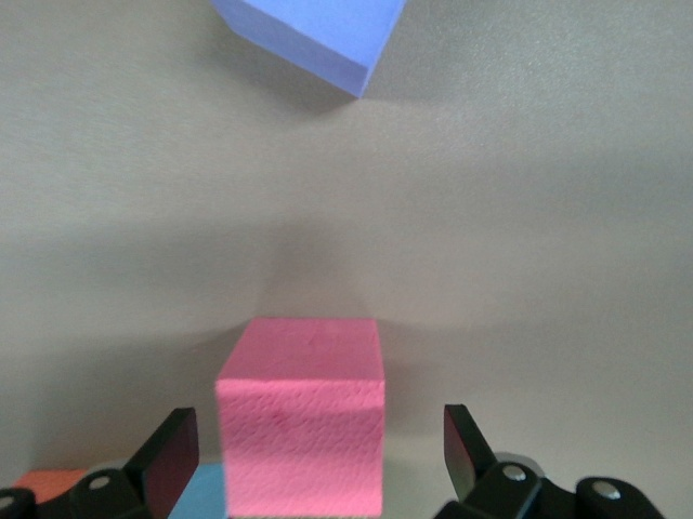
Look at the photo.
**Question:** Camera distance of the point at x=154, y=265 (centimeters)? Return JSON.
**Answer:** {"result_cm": 19.5}

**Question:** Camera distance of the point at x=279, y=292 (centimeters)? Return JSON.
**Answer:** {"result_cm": 19.8}

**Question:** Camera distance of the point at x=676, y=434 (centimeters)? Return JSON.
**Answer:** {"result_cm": 22.0}

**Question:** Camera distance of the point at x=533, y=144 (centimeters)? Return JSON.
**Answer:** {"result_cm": 18.5}

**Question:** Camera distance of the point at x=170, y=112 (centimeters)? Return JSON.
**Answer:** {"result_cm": 17.9}

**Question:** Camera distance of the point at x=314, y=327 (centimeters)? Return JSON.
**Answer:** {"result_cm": 19.0}

